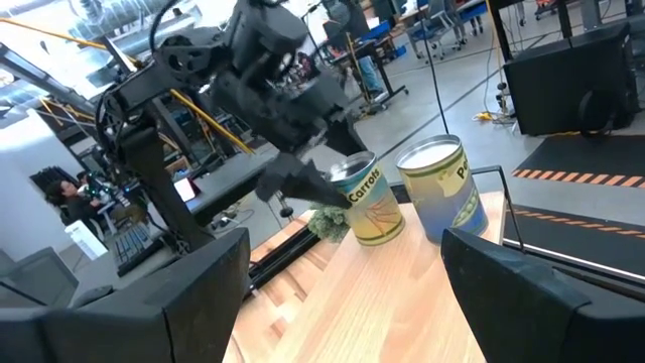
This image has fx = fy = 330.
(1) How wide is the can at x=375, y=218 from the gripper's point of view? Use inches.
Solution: Roughly 2.0 inches
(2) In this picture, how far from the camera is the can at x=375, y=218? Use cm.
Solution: Roughly 38.9 centimetres
